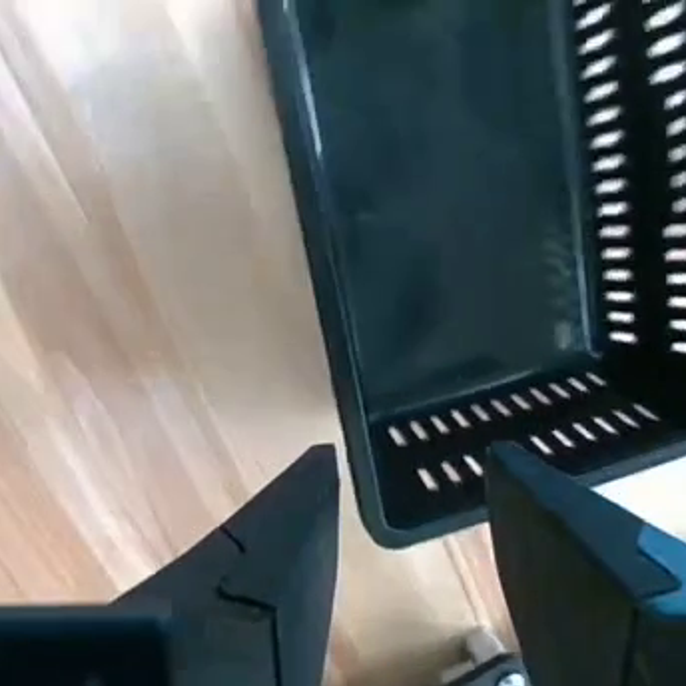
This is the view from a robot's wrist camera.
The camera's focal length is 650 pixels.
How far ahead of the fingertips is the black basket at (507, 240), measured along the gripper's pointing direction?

115 mm

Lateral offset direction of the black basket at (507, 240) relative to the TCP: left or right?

right

